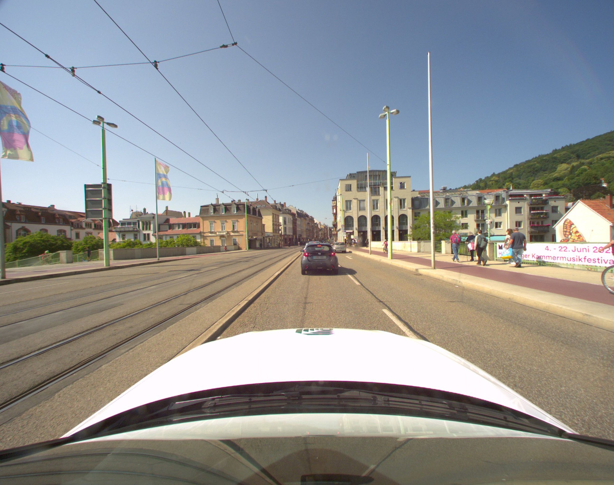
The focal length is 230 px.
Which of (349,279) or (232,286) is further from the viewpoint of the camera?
(349,279)

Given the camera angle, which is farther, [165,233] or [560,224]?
[165,233]

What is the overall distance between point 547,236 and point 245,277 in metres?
60.9

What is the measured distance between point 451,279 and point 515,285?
74.6 inches

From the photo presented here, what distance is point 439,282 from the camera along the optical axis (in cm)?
821

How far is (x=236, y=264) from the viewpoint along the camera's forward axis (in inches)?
634

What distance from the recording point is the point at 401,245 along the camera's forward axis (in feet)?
85.9

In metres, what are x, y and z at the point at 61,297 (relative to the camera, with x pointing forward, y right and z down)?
(6.68, -7.26, 1.62)

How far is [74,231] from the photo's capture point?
7179cm

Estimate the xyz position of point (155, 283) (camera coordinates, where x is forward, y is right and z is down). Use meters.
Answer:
(8.98, -6.08, 1.62)

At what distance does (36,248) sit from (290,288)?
2487 inches

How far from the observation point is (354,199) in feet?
161

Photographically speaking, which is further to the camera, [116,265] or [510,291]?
[116,265]

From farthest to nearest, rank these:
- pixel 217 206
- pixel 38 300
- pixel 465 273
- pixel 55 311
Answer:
1. pixel 217 206
2. pixel 465 273
3. pixel 38 300
4. pixel 55 311

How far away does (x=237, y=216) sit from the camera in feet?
172

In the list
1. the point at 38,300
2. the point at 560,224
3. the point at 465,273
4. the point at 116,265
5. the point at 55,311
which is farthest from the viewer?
the point at 560,224

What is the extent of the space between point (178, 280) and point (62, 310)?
4.02 m

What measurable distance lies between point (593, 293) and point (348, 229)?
146 ft

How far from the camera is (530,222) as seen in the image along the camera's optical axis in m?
45.3

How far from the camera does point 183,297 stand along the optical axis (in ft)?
20.7

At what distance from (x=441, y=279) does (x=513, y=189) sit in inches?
2291

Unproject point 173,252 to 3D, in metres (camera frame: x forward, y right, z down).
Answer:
(31.00, -18.58, 1.49)

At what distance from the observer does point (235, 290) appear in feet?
22.7
